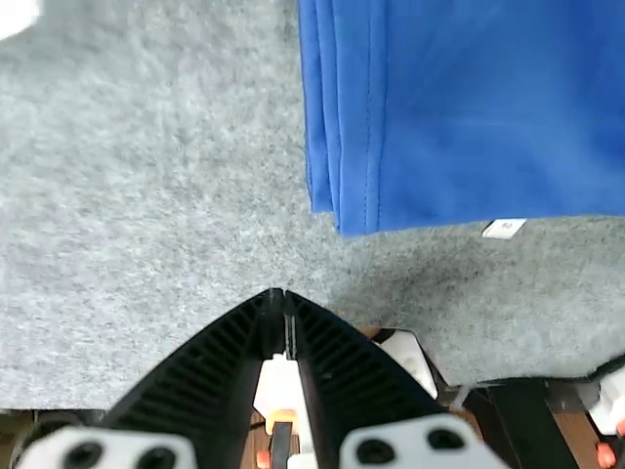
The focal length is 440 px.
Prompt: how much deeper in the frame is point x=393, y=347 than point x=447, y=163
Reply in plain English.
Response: From the viewpoint, point x=393, y=347 is farther than point x=447, y=163 by approximately 6.9 centimeters.

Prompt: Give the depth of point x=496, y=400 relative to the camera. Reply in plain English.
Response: The estimated depth of point x=496, y=400 from the camera is 27.2 centimeters.

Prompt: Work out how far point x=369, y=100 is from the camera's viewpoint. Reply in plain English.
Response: The range from the camera to point x=369, y=100 is 15.3 centimeters.

